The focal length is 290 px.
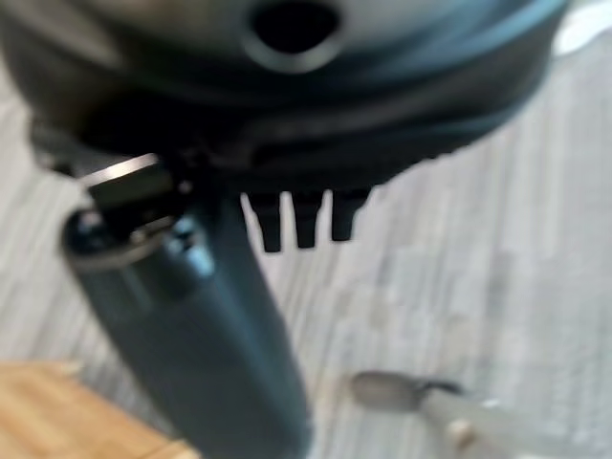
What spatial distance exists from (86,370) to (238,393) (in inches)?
32.78

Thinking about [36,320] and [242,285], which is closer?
[242,285]

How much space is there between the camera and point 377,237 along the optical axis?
59.3cm

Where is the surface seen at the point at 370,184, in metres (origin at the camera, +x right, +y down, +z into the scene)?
(0.015, -0.013, 0.067)

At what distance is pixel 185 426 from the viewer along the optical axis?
2.43 inches

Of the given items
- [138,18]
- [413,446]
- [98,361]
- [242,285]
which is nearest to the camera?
[138,18]

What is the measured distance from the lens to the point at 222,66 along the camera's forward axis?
4.5 centimetres

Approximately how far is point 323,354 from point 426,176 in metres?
0.417

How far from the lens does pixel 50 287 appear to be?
2.596 ft

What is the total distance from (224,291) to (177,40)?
0.042 meters

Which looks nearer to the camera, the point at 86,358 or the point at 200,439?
the point at 200,439

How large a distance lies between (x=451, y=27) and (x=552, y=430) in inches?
23.73

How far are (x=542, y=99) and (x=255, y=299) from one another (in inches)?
29.94

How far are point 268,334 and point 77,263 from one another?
40mm

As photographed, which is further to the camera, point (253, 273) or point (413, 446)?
point (413, 446)

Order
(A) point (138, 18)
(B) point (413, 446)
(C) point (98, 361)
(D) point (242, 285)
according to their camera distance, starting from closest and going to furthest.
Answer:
1. (A) point (138, 18)
2. (D) point (242, 285)
3. (B) point (413, 446)
4. (C) point (98, 361)

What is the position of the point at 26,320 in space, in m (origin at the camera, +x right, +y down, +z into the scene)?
(-0.763, 0.223, 0.784)

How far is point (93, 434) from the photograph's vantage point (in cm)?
42.3

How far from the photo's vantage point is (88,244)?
1.84 inches

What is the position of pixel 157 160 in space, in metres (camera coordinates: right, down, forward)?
(-0.027, -0.014, 0.053)

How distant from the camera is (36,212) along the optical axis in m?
0.901

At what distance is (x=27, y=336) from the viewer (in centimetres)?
76.8

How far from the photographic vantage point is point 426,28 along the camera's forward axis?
4.2cm
